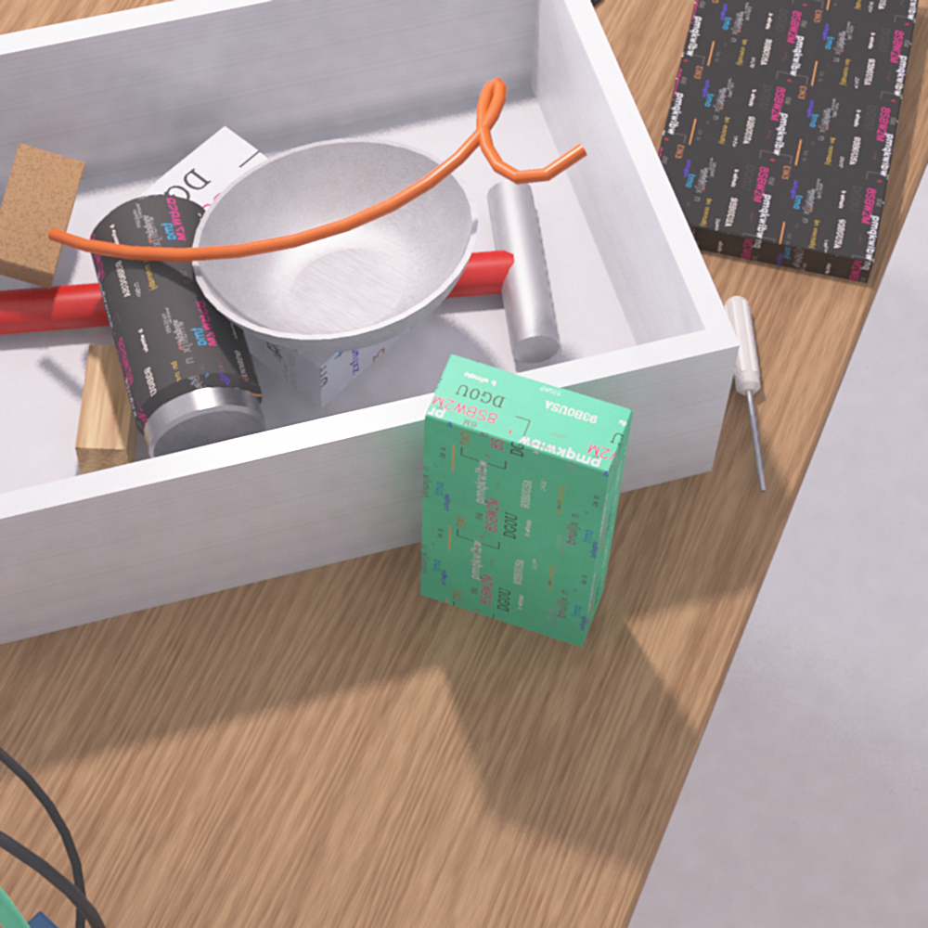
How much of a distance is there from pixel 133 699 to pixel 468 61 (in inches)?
17.21

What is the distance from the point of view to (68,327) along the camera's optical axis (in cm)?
126.3

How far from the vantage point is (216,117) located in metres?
1.321

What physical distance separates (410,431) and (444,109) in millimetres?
319

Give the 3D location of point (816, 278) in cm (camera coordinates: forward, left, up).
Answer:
(131.2, -20.3, 10.7)

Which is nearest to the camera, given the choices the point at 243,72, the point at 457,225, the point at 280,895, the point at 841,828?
the point at 280,895

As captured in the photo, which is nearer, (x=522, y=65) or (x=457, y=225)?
(x=457, y=225)

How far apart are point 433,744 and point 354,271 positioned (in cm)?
25.5

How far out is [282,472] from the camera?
1.114 m

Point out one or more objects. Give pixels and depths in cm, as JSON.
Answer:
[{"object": "bowl", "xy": [344, 264], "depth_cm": 121.5}, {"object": "box", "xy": [36, 213], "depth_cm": 124.0}]

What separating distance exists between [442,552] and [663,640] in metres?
0.129

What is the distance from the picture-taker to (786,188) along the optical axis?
1.319 m

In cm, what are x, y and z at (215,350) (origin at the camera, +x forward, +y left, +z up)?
(115.7, 12.6, 5.8)

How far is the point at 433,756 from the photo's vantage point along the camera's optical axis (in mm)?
1147

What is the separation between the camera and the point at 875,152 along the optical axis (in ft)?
4.379

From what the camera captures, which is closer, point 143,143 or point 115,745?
point 115,745

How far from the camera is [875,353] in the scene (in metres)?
2.108

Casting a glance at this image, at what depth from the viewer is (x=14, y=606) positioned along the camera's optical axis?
1146mm
